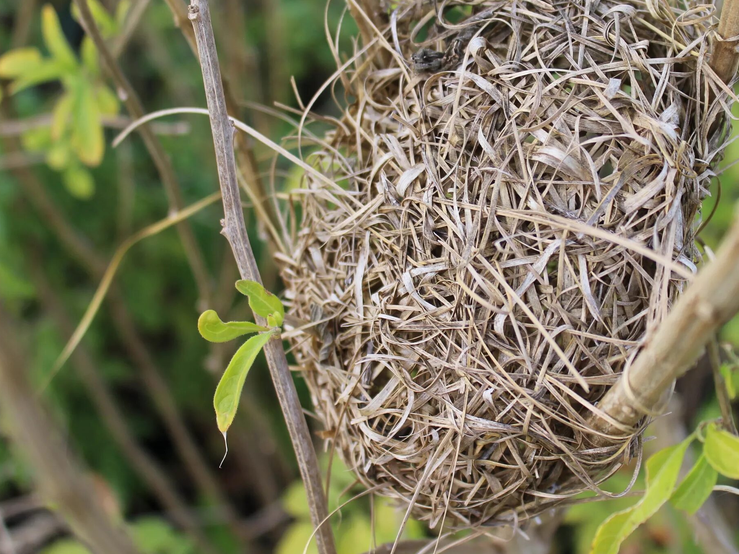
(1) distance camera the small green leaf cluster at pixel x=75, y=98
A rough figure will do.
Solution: 13 inches
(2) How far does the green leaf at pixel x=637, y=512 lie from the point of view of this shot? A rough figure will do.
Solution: 8 inches
